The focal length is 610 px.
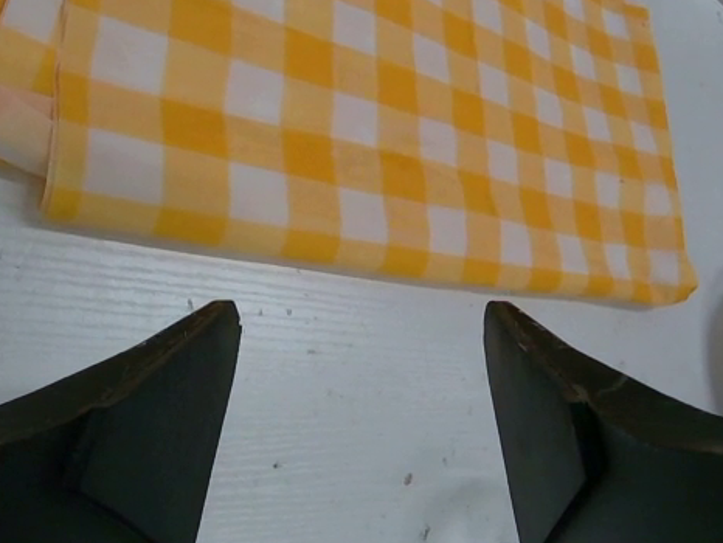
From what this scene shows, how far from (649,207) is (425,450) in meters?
0.26

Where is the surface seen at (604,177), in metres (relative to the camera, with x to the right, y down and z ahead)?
(0.167, -0.064, 0.406)

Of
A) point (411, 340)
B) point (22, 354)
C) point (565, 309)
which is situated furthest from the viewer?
point (565, 309)

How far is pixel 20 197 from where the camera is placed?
21.2cm

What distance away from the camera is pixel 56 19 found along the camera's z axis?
0.717 ft

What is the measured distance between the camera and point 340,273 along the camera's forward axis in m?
0.28

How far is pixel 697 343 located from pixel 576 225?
18.8 cm

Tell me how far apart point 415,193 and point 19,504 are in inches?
9.88

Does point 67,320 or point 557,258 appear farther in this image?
point 557,258

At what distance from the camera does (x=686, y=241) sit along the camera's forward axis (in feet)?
1.63

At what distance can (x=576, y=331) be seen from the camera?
1.257 feet

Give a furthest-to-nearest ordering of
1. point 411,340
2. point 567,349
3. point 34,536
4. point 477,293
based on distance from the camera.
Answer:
point 477,293
point 411,340
point 567,349
point 34,536

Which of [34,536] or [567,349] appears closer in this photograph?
[34,536]

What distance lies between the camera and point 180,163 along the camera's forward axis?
0.23 meters

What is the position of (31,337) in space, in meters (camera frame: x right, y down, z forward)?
(-0.109, 0.022, 0.207)

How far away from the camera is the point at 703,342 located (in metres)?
0.48

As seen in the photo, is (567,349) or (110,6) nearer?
(567,349)

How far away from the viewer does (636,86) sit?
458mm

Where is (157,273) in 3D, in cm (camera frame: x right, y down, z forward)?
(-7.7, 0.1, 23.5)

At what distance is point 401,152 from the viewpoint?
303 millimetres

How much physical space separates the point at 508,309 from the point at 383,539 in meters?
0.18

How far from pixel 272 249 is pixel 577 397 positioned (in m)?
0.18

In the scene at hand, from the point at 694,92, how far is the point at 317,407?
51.1 centimetres
